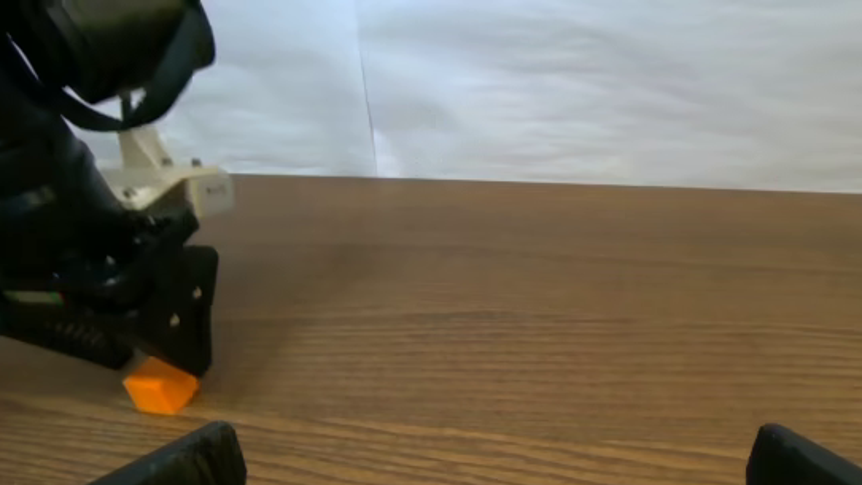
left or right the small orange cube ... left
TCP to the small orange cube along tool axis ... 7.0 in
